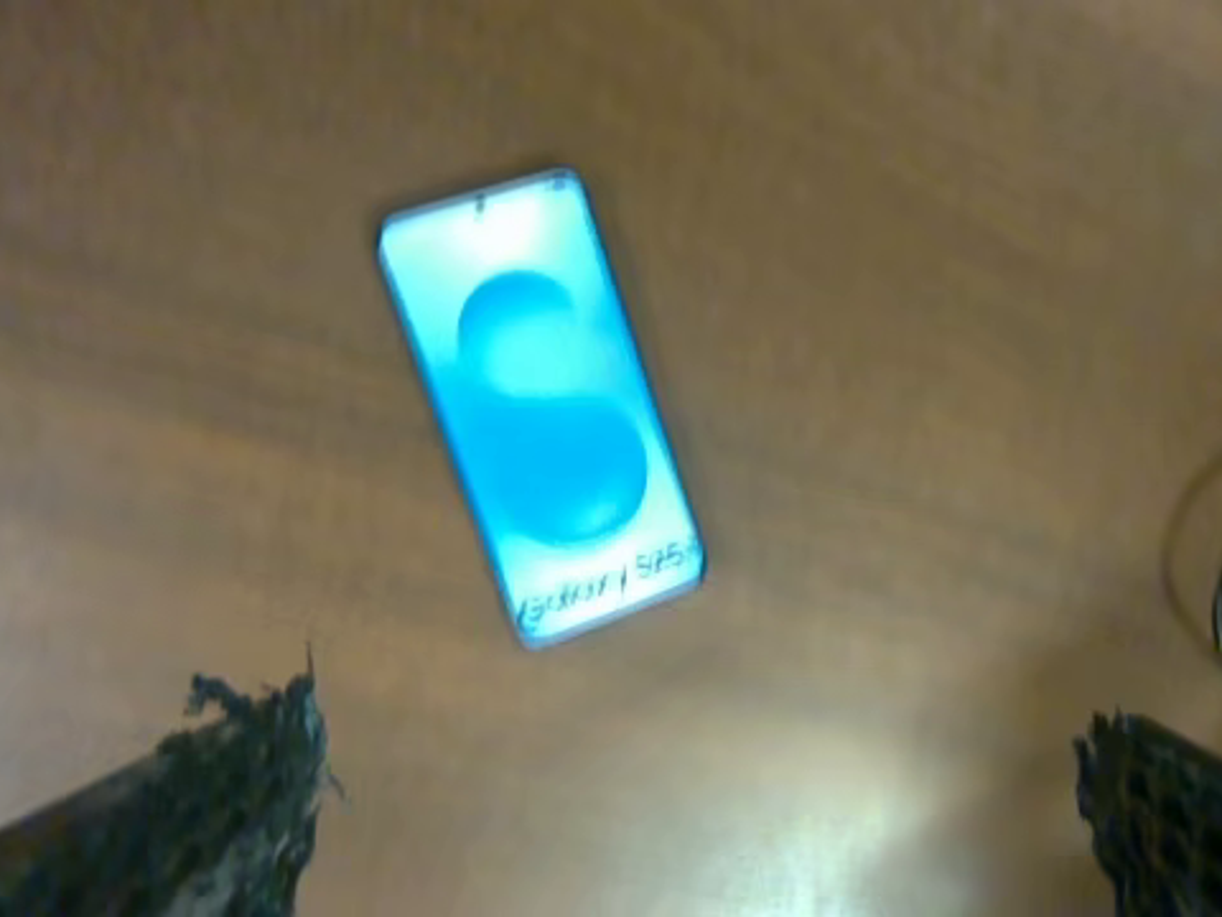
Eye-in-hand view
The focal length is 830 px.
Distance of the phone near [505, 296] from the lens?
29.5 centimetres

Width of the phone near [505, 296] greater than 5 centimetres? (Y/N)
Y

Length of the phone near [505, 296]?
16.2 centimetres

